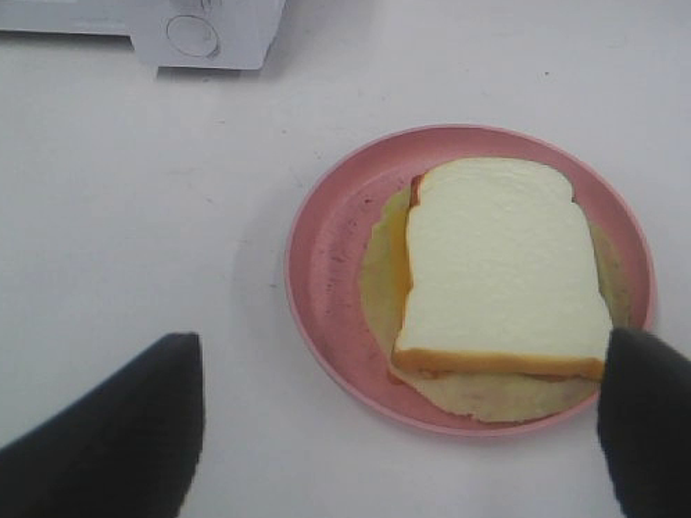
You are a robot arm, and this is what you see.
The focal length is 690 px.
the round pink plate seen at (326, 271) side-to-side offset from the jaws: left by 40 mm
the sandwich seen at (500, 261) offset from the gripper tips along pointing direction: 227 mm
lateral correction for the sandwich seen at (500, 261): right
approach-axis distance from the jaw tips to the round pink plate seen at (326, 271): 273 mm
